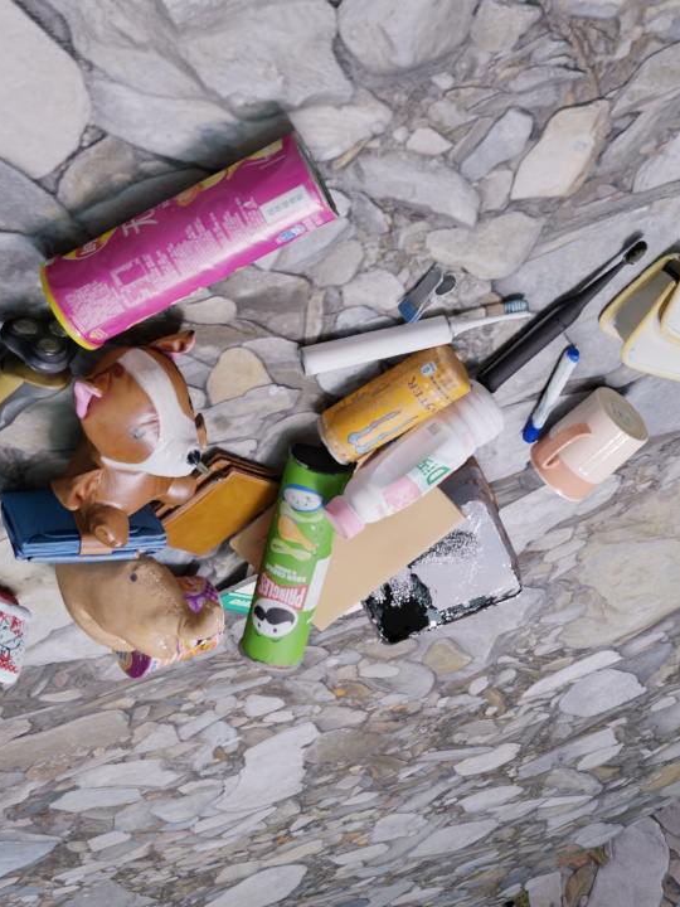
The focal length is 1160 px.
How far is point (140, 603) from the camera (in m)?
1.075
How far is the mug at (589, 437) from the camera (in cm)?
125.8
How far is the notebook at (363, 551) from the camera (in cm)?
121.6
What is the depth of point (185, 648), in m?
1.215
